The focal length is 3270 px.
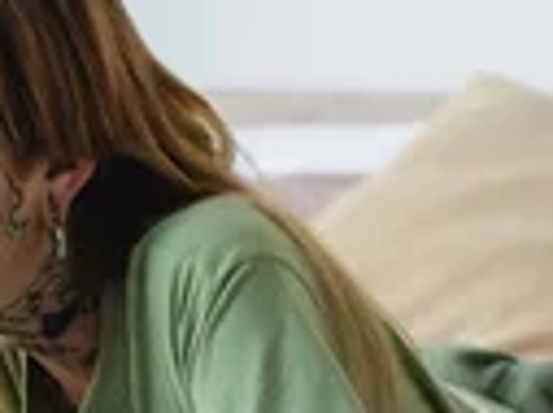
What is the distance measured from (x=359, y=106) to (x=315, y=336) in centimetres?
204

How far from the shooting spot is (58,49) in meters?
1.71

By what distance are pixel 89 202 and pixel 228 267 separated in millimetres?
161

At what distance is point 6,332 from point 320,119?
6.31 feet

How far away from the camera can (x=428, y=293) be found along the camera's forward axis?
3029mm

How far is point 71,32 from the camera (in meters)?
1.71

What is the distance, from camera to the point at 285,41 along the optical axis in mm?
3804

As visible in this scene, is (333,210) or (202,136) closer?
(202,136)

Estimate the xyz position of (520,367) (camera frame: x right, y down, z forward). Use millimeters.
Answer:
(190, 125, 2555)

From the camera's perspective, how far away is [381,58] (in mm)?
3760

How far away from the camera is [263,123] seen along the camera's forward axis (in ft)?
12.2

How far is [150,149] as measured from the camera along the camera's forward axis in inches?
69.6

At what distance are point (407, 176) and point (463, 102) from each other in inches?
6.5

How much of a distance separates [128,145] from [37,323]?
112 millimetres

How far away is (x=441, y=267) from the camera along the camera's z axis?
10.0 feet

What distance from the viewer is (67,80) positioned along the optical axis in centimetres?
172

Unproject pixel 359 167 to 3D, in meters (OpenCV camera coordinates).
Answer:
(0.09, -0.04, 3.40)

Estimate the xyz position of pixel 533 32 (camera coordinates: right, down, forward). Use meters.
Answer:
(0.29, -0.20, 3.69)

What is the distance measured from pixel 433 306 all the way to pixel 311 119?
0.72 m

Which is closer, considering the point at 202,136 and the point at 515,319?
the point at 202,136
